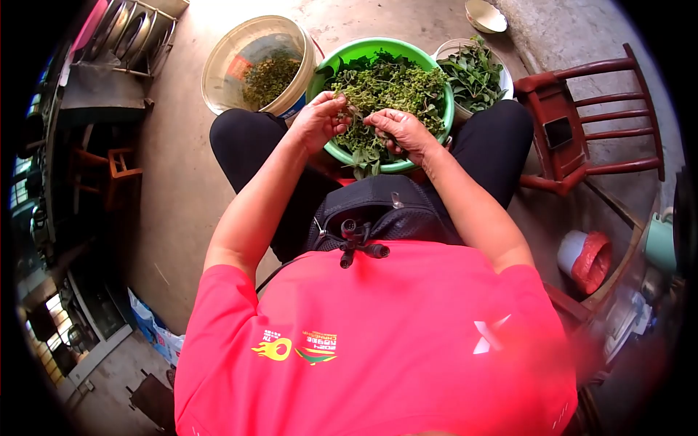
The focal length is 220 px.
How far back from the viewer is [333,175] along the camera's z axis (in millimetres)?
761

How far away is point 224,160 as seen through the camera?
1.139ft

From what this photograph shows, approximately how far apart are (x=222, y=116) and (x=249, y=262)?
28.4 centimetres

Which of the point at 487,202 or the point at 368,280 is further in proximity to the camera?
the point at 487,202

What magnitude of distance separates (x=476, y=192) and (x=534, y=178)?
52.3 cm

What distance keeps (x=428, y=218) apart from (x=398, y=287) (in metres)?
0.109

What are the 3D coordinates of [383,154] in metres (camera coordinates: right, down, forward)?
(0.077, -0.159, 0.508)

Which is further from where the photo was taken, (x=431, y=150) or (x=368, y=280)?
(x=431, y=150)

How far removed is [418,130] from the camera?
1.104 ft

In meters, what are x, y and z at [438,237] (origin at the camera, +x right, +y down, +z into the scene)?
(0.114, 0.020, 0.275)

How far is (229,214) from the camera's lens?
11.49 inches

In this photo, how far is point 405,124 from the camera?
33.7 cm

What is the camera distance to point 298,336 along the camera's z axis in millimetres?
157

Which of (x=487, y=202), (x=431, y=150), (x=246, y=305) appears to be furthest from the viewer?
(x=431, y=150)

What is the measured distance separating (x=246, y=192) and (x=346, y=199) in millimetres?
150

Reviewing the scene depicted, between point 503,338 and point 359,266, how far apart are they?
16.4 centimetres

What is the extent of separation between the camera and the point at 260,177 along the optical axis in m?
0.315

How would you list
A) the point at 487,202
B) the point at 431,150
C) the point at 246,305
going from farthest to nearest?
the point at 431,150 > the point at 487,202 > the point at 246,305

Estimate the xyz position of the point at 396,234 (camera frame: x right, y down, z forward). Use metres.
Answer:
(0.056, 0.015, 0.272)

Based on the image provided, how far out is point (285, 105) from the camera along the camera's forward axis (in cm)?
44.9

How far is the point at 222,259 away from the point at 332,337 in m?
0.198

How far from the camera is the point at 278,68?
22.61 inches

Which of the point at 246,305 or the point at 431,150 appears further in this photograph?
the point at 431,150
